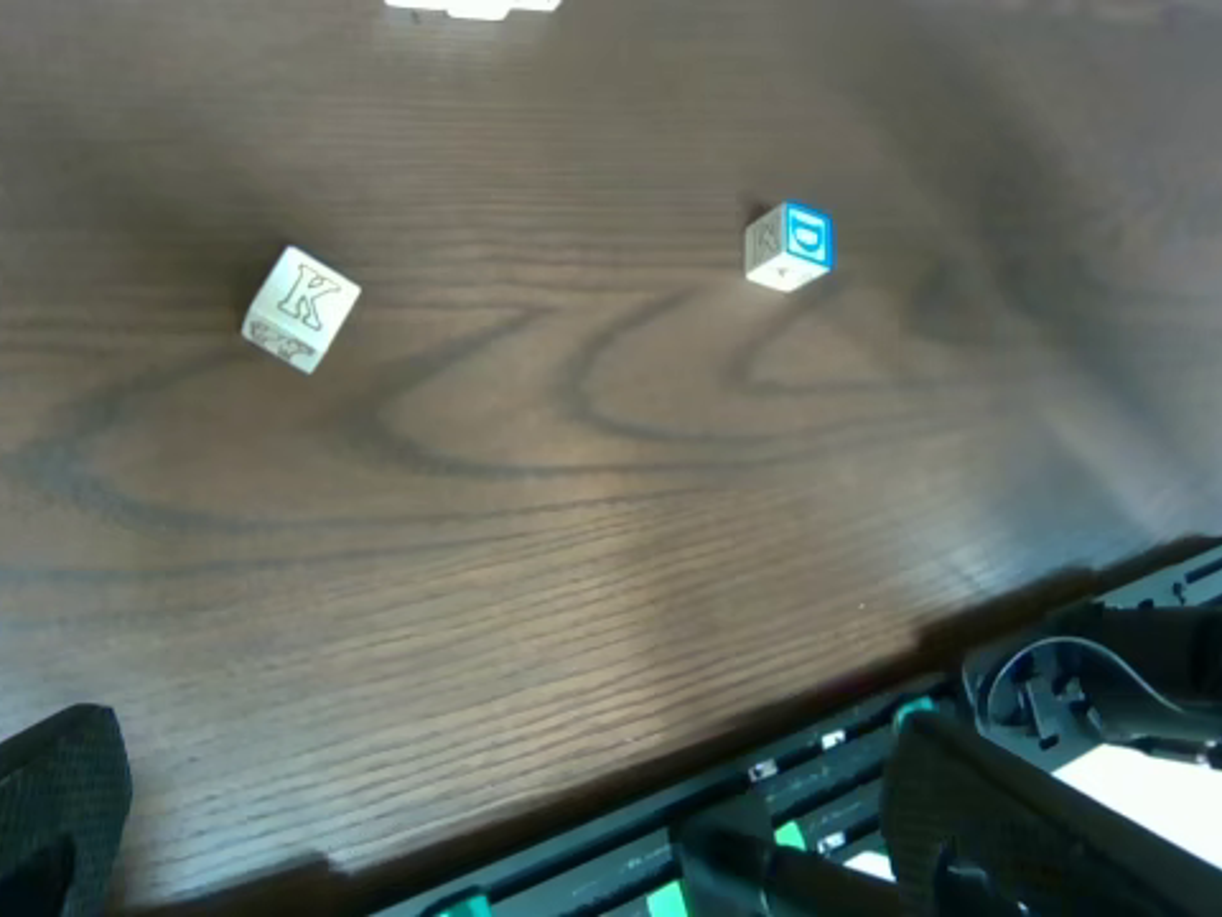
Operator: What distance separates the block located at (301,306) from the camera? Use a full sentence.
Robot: Measured from the camera, the block located at (301,306) is 0.296 m away.
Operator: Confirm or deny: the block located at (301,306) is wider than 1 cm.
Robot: Yes.
